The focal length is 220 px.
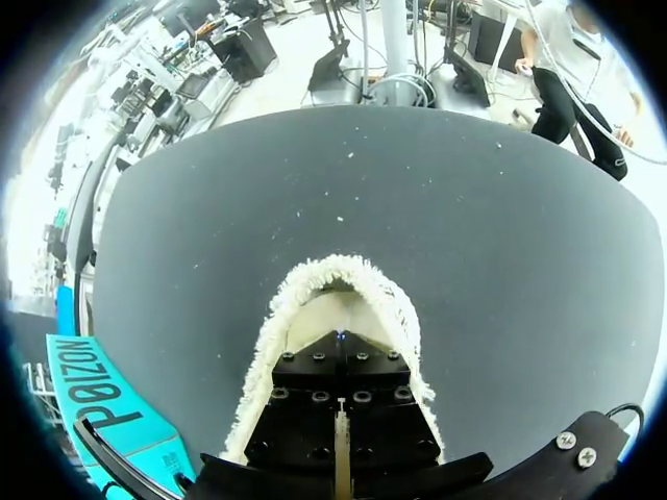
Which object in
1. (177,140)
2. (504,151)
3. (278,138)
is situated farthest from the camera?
(177,140)

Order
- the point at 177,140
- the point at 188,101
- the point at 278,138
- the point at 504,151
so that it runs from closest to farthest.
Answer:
the point at 504,151, the point at 278,138, the point at 188,101, the point at 177,140

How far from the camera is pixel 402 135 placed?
5.79 inches

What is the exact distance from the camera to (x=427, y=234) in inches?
5.11

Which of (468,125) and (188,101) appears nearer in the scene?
(468,125)

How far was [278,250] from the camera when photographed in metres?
0.148

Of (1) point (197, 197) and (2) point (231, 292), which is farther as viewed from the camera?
(1) point (197, 197)

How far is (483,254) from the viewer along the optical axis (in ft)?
0.393

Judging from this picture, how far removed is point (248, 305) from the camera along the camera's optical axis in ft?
0.477

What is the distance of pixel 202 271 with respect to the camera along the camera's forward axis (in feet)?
0.526

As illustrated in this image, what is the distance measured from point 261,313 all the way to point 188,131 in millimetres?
1977

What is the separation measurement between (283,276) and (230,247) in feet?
0.179

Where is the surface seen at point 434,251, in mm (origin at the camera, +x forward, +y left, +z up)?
(127, -57, 3)

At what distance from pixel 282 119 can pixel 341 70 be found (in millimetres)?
875

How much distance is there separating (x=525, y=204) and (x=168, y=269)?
0.321 meters

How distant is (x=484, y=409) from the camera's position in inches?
3.87

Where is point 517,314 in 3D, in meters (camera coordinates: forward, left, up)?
(0.107, -0.116, -0.038)

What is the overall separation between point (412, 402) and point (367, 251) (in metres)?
0.092

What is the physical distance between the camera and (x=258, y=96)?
50.37 inches

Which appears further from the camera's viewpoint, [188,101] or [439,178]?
[188,101]

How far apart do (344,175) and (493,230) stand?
4.35 inches

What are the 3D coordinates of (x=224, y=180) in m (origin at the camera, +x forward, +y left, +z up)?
(0.174, 0.107, 0.070)

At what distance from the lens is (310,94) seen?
0.723m
